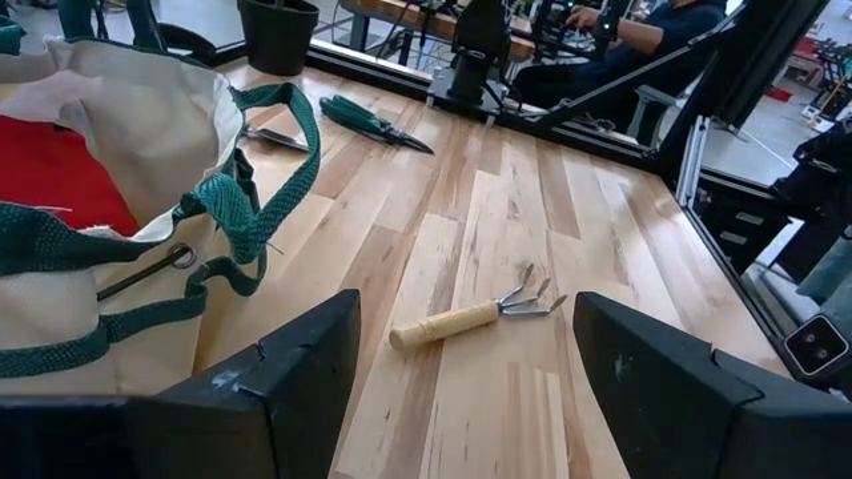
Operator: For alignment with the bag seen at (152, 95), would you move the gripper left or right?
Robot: Left, as far as I can tell.
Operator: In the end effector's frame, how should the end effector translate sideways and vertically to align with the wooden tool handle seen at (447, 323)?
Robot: It's 0.3 cm right and 10.7 cm down in the gripper's frame.
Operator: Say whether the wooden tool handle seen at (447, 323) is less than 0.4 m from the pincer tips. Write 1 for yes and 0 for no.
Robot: 1
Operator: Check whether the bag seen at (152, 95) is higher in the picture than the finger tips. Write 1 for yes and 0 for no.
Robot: 1.
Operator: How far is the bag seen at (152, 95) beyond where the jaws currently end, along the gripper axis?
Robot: Approx. 15.6 cm.
